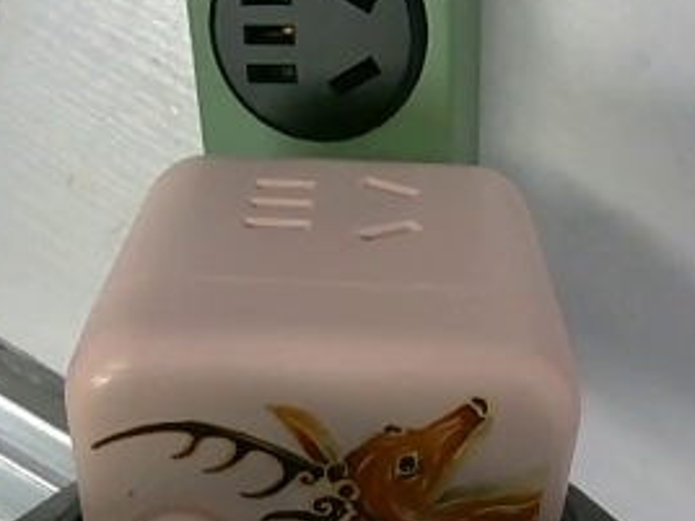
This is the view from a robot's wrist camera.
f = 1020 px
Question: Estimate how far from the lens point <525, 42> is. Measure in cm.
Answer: About 19.4 cm from the camera.

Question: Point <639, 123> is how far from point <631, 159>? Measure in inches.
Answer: Just about 0.3 in.

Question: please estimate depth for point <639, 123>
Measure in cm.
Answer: The camera is 19.5 cm from point <639, 123>.

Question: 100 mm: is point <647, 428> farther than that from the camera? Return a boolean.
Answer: true

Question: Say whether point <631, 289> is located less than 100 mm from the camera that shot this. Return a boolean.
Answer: false

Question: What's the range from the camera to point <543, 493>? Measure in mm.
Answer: The camera is 110 mm from point <543, 493>.

